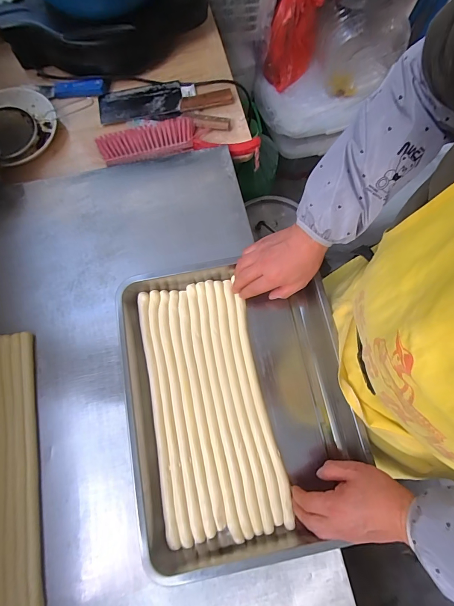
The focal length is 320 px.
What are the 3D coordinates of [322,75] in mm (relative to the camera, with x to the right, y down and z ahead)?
(328, -781, 1101)

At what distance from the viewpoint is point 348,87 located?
1074 millimetres

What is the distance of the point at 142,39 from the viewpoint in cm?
69.1

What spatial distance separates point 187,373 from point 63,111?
2.060 feet

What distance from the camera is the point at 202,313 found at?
0.552 metres

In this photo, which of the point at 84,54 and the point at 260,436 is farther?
the point at 84,54

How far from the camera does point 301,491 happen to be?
44.9 cm

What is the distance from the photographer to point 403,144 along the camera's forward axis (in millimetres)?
364

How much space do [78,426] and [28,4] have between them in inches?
32.47

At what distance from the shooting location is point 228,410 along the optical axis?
527 mm

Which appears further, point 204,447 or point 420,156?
point 204,447

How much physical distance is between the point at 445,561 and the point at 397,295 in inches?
10.73

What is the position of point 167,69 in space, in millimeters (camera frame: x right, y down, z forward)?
(-142, -559, 770)

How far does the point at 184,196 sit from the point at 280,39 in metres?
0.740

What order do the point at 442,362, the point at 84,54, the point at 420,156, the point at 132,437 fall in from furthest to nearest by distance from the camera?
the point at 84,54 → the point at 132,437 → the point at 420,156 → the point at 442,362

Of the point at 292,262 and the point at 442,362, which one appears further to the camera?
the point at 292,262

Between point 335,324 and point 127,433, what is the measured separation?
0.372 meters

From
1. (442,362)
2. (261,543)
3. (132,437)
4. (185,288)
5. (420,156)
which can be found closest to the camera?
(442,362)

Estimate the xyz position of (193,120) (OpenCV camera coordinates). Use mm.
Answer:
(-74, -401, 704)

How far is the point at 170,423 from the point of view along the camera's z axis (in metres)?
0.513

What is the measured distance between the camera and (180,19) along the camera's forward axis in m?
0.734

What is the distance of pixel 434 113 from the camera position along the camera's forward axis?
13.76 inches

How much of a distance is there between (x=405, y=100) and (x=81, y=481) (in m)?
0.669
